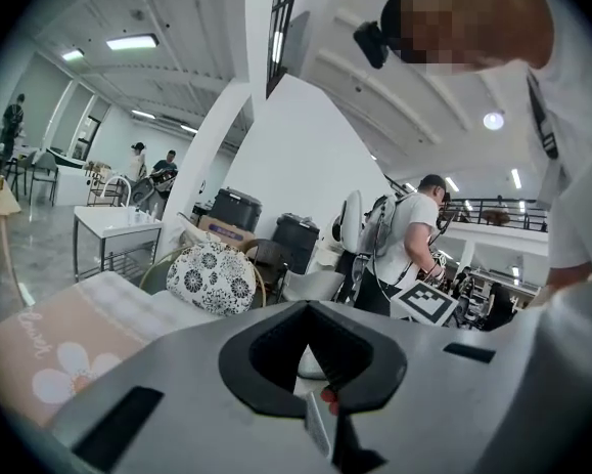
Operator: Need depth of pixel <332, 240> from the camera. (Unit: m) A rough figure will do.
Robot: Estimated at 2.71 metres.
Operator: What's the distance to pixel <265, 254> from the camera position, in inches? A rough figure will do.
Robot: Depth: 65 inches.
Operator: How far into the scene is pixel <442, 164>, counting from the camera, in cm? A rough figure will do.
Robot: Approximately 398 centimetres.
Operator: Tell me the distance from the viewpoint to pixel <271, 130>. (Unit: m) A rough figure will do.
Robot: Looks like 2.24 metres.
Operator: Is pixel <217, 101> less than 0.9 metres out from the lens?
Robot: Nope.
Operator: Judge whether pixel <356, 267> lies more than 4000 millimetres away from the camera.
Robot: Nope.
